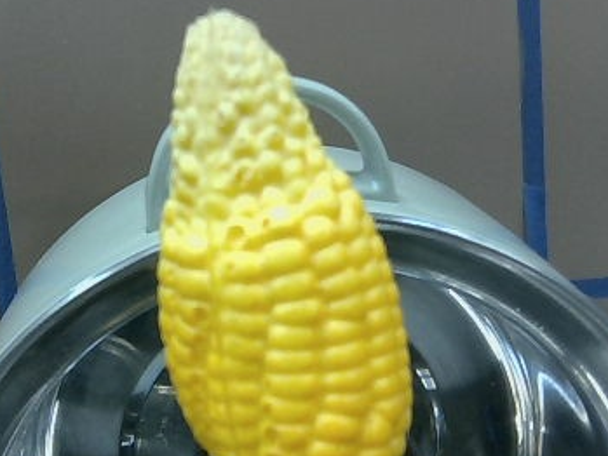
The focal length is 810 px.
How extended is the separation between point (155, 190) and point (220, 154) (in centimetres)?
10.2

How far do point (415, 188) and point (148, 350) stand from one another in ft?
0.41

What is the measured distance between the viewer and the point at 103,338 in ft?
0.75

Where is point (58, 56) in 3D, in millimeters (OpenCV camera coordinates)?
(-103, -72, 329)

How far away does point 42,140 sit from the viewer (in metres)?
0.34

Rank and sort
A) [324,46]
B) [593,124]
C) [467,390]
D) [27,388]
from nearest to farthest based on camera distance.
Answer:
1. [27,388]
2. [467,390]
3. [324,46]
4. [593,124]

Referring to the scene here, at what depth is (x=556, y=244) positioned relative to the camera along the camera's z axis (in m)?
0.38

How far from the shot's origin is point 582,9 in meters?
0.35

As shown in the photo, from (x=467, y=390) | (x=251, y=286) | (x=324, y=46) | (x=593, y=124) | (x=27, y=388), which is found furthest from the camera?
(x=593, y=124)

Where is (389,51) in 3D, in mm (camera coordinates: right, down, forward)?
(36, -76, 347)

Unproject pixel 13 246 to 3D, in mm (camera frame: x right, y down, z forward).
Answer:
(-127, 8, 344)

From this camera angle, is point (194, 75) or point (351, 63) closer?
point (194, 75)

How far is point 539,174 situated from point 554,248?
0.04 meters

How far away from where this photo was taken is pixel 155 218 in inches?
9.07

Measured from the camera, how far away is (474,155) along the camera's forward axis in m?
0.36

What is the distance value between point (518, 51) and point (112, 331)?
22.1 centimetres

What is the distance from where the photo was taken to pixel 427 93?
35.3cm

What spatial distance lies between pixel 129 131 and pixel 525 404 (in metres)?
0.19

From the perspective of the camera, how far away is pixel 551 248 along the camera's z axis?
0.38m

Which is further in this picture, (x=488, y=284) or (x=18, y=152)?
(x=18, y=152)

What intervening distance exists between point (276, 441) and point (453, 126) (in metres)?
0.25

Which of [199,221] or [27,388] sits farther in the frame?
[27,388]

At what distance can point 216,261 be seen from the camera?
13.1cm
